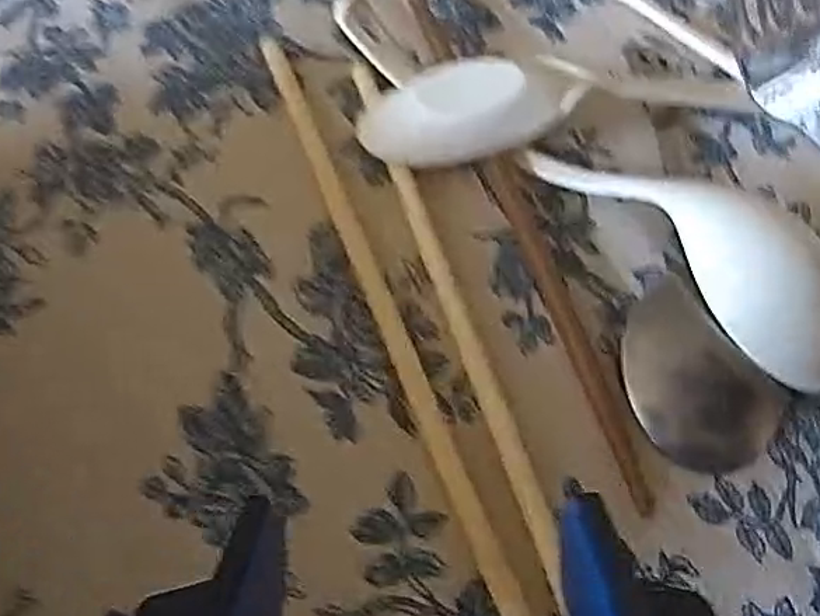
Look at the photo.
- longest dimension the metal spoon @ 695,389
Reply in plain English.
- Best guess, 4.5 centimeters.
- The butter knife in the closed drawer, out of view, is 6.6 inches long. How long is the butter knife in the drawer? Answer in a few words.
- 6.6 inches
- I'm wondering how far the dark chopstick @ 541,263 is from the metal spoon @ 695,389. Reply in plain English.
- I get 4.9 centimeters.
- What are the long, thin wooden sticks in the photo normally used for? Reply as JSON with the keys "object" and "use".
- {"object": "chopsticks", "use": "picking up and eating food"}
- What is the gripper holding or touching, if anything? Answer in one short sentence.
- The gripper doesn't appear to be holding anything.
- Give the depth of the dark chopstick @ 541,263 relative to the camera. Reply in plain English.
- The camera is 21.0 centimeters from the dark chopstick @ 541,263.
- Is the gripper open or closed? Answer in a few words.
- It is open.
